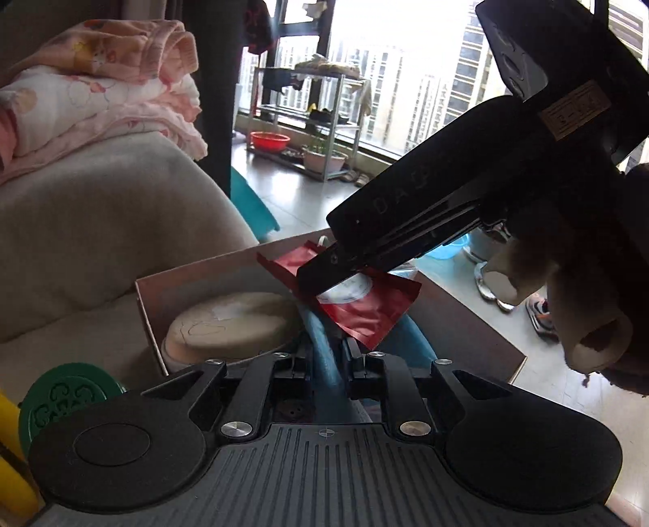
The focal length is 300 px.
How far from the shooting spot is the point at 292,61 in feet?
7.677

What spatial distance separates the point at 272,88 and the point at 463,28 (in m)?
1.494

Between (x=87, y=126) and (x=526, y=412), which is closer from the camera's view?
(x=526, y=412)

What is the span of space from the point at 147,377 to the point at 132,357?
24 mm

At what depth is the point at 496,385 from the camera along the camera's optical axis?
0.240 feet

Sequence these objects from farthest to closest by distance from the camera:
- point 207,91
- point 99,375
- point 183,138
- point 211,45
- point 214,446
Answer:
point 207,91, point 211,45, point 183,138, point 99,375, point 214,446

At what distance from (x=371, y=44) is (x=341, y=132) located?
30.03 inches

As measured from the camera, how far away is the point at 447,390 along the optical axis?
0.077 meters

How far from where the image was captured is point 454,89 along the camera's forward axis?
5.433 ft

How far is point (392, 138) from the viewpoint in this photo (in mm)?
2076

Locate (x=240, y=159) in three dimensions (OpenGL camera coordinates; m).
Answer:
(-0.679, 0.871, -2.280)

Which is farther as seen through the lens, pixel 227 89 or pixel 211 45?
pixel 227 89

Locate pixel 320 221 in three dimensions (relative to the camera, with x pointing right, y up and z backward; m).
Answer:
(-0.025, 0.241, -1.590)

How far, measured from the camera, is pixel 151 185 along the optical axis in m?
0.207

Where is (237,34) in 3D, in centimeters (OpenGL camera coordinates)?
(-24.3, 64.8, -63.7)

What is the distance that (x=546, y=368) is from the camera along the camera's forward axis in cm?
94.4

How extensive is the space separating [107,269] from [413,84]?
2204mm

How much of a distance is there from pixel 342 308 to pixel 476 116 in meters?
0.107

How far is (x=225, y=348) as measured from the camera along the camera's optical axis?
0.489 feet

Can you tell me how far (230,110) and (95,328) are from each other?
2.570 ft

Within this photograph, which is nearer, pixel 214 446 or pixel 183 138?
pixel 214 446

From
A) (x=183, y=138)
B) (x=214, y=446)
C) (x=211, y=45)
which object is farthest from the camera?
(x=211, y=45)

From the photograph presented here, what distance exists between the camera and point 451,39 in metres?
1.472
